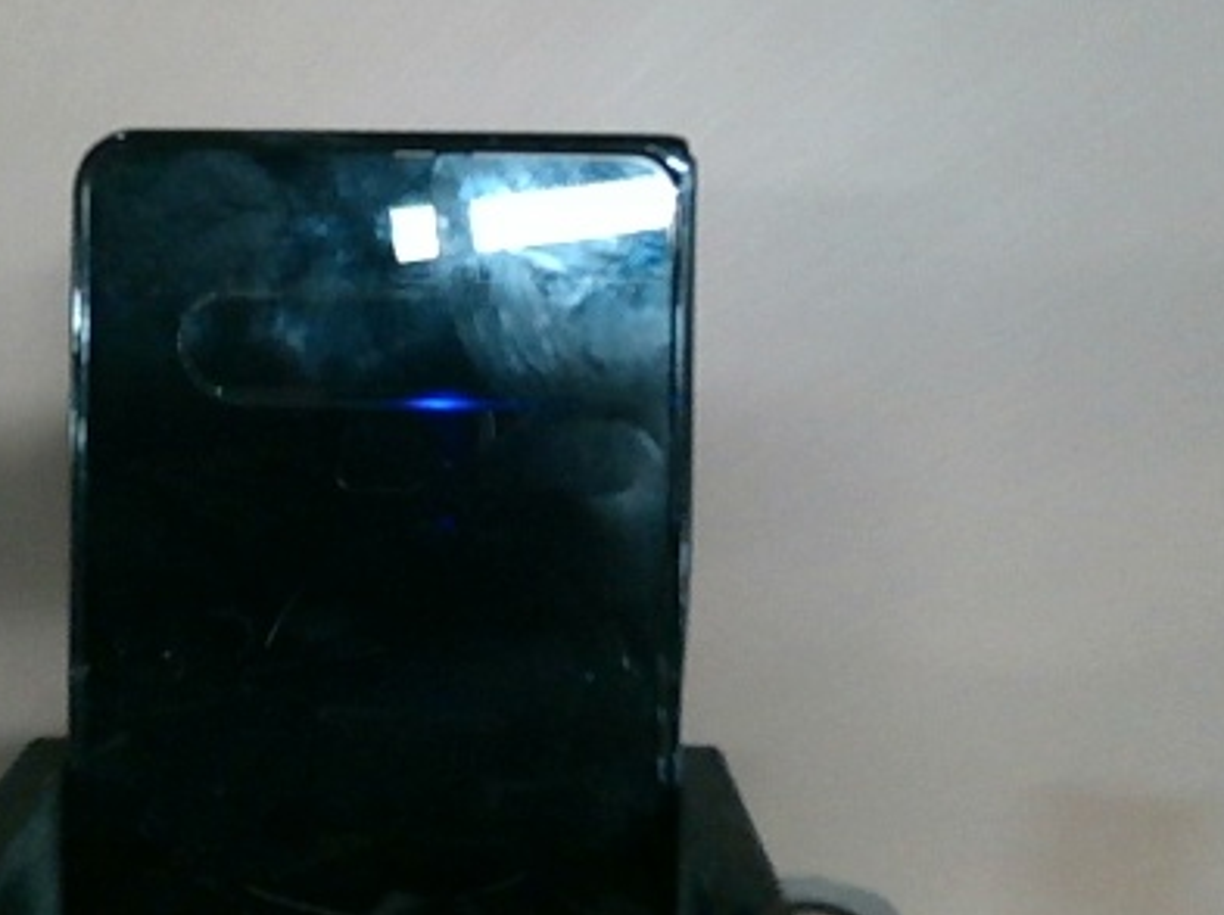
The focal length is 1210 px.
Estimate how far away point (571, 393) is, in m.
0.13
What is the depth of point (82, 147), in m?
0.20
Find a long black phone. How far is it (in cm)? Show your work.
Position in the image: (381, 365)
Edge pixels: (75, 609), (682, 616)
Span in the image = √((682 - 75)² + (616 - 609)²) = 607 px
Actual span ≈ 6.7 cm
Depth = focal length × actual span / span in the image = 1210 × 6.7 / 607 = 13.4 cm
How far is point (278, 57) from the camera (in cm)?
19.7
